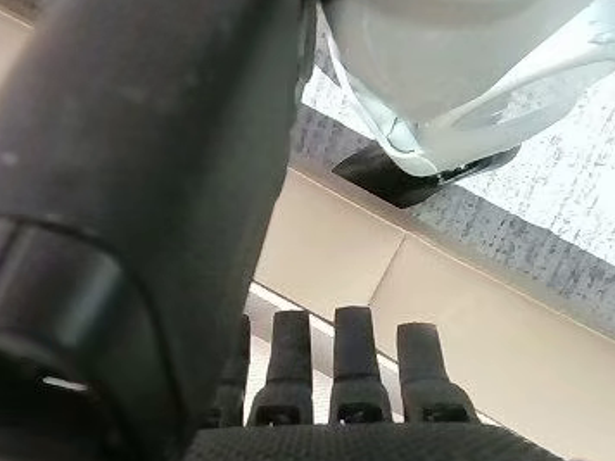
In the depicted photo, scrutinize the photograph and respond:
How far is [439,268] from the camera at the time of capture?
1.085ft

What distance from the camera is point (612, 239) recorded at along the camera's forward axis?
50.3 centimetres

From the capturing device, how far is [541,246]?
0.51m

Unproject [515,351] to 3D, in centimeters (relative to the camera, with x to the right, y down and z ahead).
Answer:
(12.8, 7.5, 32.2)

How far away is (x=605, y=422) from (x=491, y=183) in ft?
0.84

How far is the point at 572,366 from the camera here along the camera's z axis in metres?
0.32

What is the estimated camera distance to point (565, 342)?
31.8 centimetres

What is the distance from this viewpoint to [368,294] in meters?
0.34

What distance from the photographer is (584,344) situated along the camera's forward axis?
1.039 ft

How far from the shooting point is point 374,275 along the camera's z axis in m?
0.34

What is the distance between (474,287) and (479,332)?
29 millimetres

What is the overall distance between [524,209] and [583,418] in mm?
240

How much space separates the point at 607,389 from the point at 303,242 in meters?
0.21

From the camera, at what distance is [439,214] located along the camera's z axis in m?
0.53

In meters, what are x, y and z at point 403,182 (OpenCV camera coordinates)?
(0.094, -0.047, 0.531)

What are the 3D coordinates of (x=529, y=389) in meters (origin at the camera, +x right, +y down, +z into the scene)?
(0.137, 0.099, 0.321)
